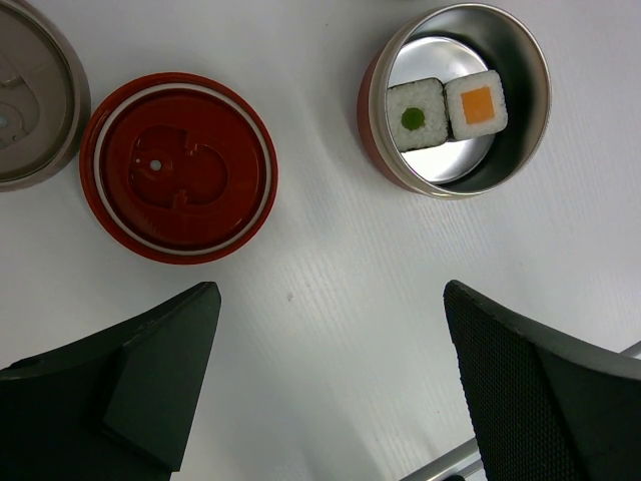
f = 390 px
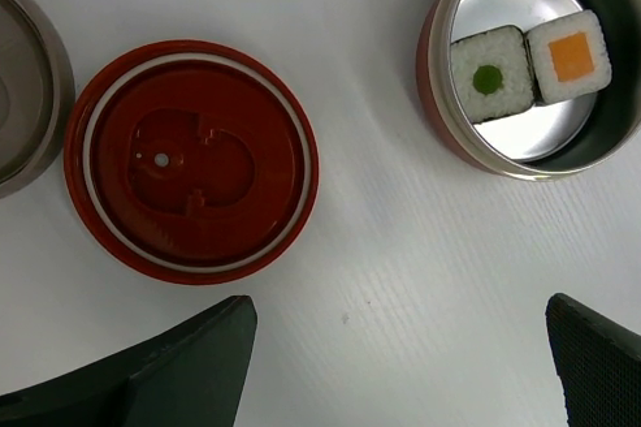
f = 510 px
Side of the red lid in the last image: left.
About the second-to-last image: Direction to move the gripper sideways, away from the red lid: right.
